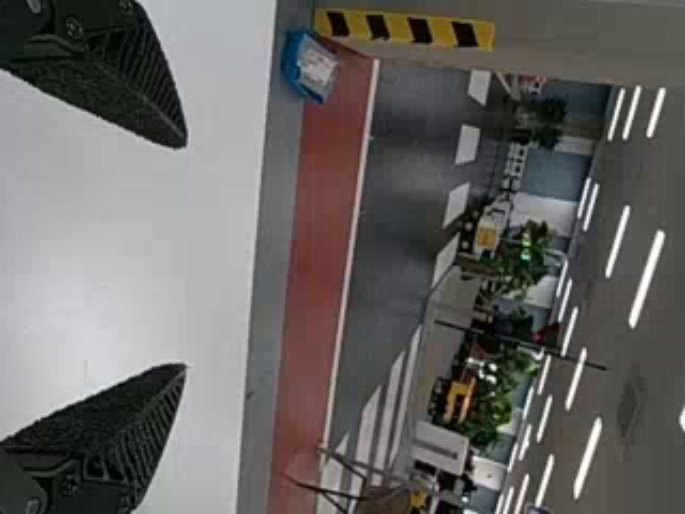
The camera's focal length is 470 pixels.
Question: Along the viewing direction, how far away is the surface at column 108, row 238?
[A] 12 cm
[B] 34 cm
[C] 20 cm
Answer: B

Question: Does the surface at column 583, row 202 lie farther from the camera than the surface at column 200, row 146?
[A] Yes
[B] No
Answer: A

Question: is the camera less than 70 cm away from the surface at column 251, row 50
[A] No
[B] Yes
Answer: B

